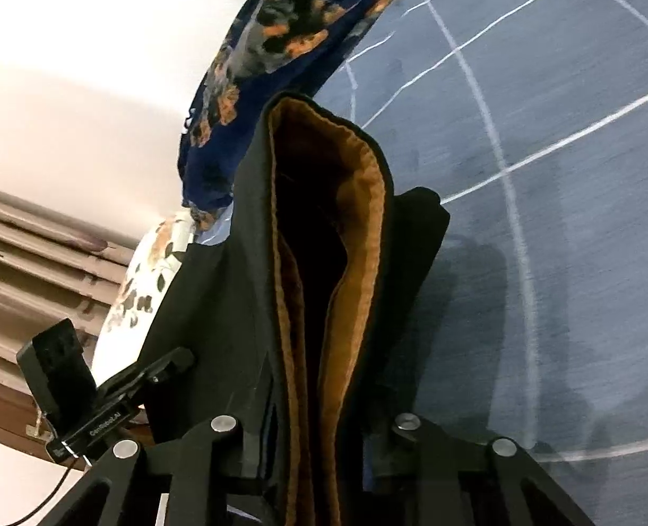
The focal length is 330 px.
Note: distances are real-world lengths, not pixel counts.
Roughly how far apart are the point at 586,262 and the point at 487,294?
46mm

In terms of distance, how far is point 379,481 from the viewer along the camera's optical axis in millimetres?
61

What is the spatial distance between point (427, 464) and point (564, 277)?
8.6 centimetres

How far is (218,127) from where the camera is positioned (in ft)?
1.62

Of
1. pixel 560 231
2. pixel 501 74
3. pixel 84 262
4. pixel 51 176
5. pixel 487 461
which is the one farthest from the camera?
pixel 84 262

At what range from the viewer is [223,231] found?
60.9 cm

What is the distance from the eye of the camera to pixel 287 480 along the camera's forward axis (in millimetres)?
65

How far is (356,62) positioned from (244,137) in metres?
0.23

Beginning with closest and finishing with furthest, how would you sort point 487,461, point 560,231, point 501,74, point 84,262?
point 487,461 < point 560,231 < point 501,74 < point 84,262

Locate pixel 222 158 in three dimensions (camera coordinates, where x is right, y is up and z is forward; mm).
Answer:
(-177, 186, 536)

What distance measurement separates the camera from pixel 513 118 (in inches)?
5.32

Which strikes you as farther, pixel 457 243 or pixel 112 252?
pixel 112 252

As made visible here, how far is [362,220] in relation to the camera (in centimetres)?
9.8

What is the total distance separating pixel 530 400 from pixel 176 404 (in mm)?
263

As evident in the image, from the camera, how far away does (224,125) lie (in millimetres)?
484

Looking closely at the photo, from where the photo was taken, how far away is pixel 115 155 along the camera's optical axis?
770 millimetres

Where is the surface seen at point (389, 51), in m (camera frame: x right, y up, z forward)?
(0.066, 0.208, 0.268)

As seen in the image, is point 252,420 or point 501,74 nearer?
point 252,420

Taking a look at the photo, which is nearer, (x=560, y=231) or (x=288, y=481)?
(x=288, y=481)

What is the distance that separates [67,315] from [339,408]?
1.29 m

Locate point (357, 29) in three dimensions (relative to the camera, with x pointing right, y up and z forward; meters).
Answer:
(0.045, 0.291, 0.331)

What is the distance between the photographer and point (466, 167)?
0.513 feet

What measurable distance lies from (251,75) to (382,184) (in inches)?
16.28
